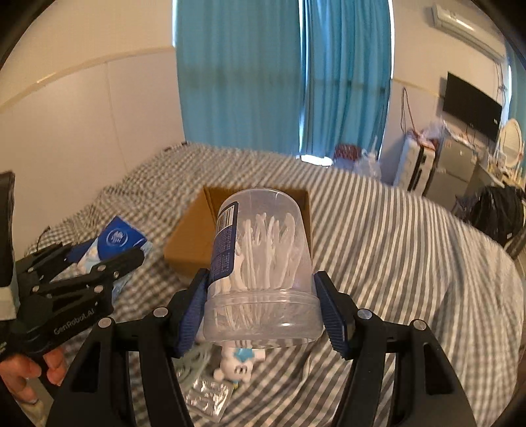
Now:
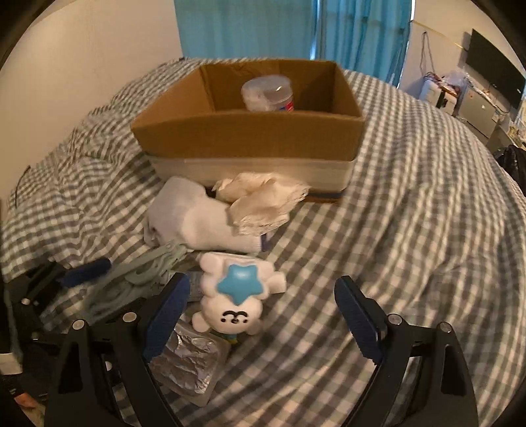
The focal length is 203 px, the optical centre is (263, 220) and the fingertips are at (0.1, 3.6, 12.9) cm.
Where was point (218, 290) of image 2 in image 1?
[233, 356]
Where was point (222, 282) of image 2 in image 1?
[235, 352]
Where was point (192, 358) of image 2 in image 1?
[211, 394]
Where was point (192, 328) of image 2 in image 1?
[212, 377]
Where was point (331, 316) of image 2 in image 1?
[293, 372]
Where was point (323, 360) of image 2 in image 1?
[287, 395]
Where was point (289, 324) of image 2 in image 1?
[268, 376]
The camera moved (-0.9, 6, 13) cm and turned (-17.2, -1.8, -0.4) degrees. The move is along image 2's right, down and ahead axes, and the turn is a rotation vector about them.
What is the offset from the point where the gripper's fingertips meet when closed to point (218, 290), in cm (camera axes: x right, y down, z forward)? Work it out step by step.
In image 1: (233, 356)
Lens distortion: too large to triangulate
Depth ≈ 13.0 cm
Right of the camera ≈ -3.0 cm
Down from the camera ≈ 4.8 cm
From the fingertips = (right, down, depth) - fingertips = (-3.0, 4.8, 13.0) - (0.1, 3.6, 12.9) = (-3.1, 1.2, 0.1) cm
Between the fingers? maybe
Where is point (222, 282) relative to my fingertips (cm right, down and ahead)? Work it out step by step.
In image 1: (235, 352)
Lens distortion: too large to triangulate
Depth ≈ 13.0 cm
Right of the camera ≈ -2.7 cm
Down from the camera ≈ 4.2 cm
From the fingertips = (right, down, depth) - fingertips = (-2.7, 4.2, 13.0) - (0.1, 3.6, 12.9) = (-2.8, 0.6, 0.1) cm
Between the fingers? maybe
